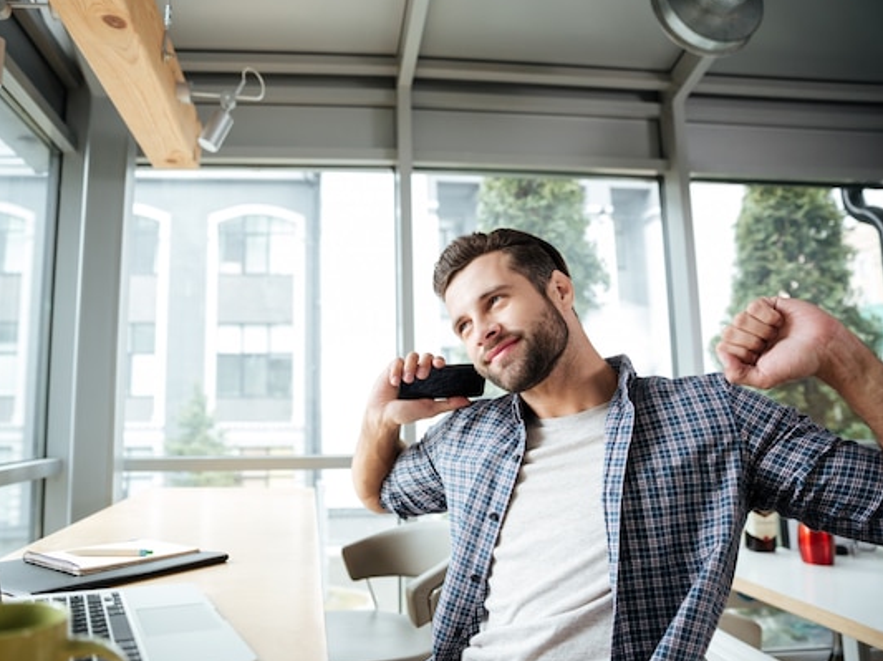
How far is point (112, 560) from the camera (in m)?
1.482
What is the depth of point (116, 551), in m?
1.521
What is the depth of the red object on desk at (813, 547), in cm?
200.4
